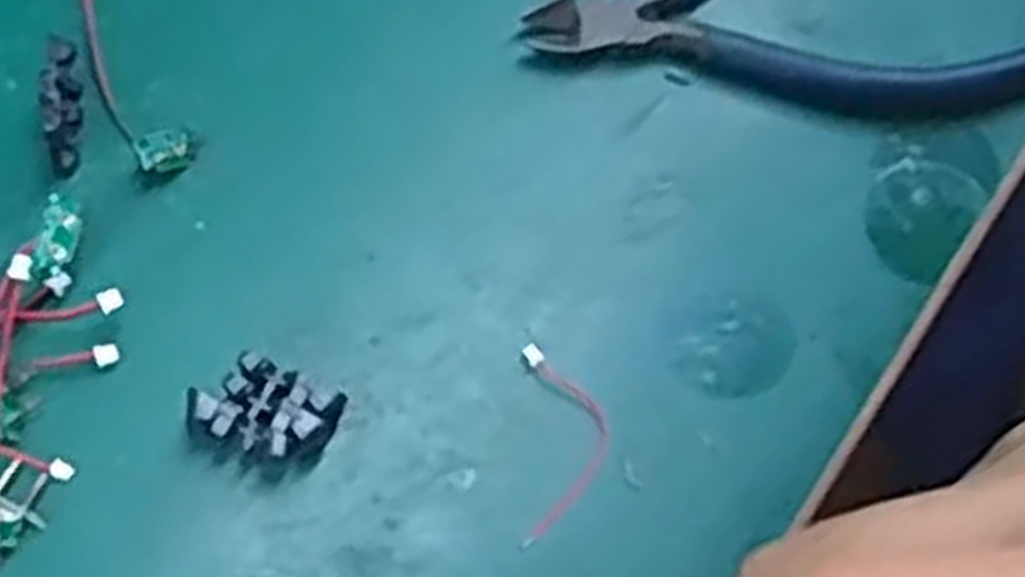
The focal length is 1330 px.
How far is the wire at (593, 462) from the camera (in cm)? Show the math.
Edges: (533, 339), (537, 540)
True span ≈ 4.3 cm
Span in pixels = √((537 − 533)² + (540 − 339)²) = 201 px
Distance from the camera = focal length × true span / span in pixels = 1330 × 4.3 / 201 = 28.5 cm
